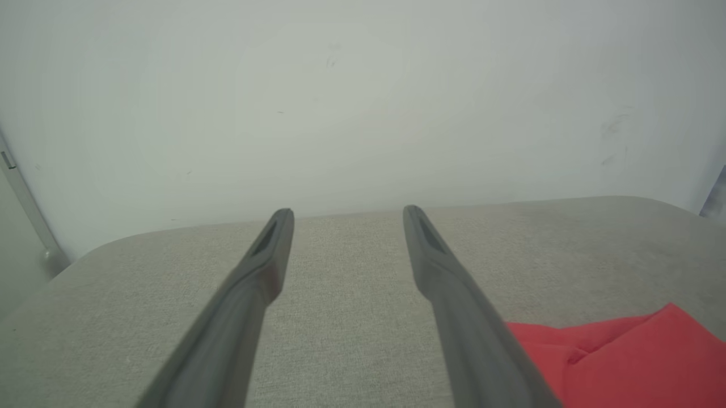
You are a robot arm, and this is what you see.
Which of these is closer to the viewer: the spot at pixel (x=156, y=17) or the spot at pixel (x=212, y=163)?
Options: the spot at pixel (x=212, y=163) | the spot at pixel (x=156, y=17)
the spot at pixel (x=156, y=17)
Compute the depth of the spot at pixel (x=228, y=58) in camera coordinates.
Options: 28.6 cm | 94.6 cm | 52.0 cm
52.0 cm
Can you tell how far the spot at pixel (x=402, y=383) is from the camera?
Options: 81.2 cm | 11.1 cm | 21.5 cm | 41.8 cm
21.5 cm
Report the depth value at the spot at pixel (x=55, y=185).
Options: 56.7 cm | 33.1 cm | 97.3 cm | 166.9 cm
56.7 cm
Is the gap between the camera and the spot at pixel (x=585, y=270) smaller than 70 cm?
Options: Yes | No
Yes
